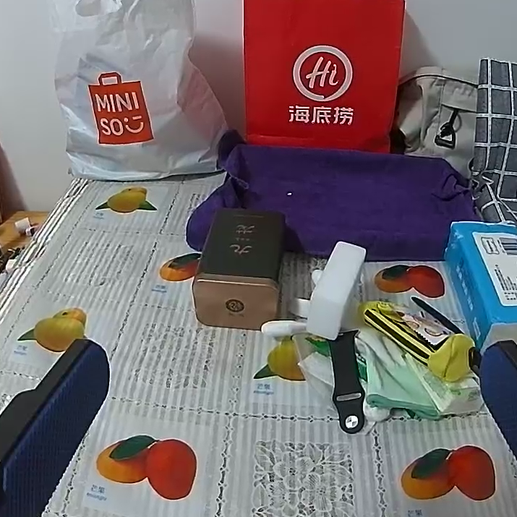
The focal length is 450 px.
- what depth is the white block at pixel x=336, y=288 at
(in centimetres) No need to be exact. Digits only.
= 37
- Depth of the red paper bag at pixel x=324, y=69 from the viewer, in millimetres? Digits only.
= 613
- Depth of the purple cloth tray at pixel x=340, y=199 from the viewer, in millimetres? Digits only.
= 625
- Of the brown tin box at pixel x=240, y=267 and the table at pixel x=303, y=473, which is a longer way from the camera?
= brown tin box
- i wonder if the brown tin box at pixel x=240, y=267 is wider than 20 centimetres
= no
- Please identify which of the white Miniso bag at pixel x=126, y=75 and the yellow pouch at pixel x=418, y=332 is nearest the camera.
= yellow pouch
